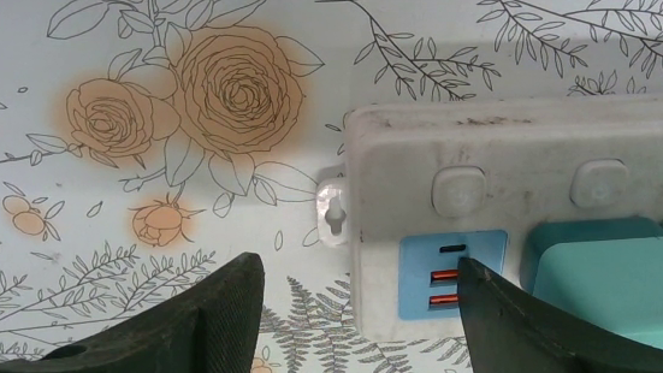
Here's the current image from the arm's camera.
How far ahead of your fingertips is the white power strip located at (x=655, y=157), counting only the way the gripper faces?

1.8 cm.

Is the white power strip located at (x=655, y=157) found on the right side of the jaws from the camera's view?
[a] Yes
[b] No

a

